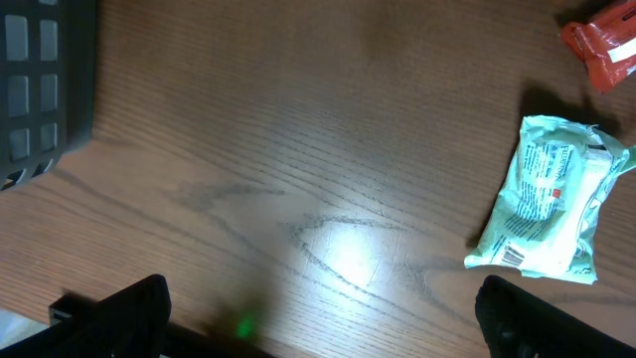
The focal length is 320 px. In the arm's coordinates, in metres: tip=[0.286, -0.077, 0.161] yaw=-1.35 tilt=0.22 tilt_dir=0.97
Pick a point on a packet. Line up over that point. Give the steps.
Packet: pixel (570, 159)
Going straight down, the gripper lands at: (352, 159)
Error right in the picture ≈ 0.134 m
Error up in the picture ≈ 0.018 m
Picture right, in the arm's axes = (cos(yaw), sin(yaw)) = (cos(-1.35), sin(-1.35)) = (0.219, -0.976)
Picture up, in the arm's axes = (-sin(yaw), cos(yaw)) = (0.976, 0.219)
Move = error right · picture right + error up · picture up = 0.134 · (0.219, -0.976) + 0.018 · (0.976, 0.219) = (0.047, -0.127) m
Target = tip + move = (0.286, -0.077) + (0.047, -0.127) = (0.333, -0.204) m
Length of the move = √(0.047² + (-0.127)²) = 0.135 m
Lined up already (within 0.02 m)? 0.135 ≥ 0.02, so no
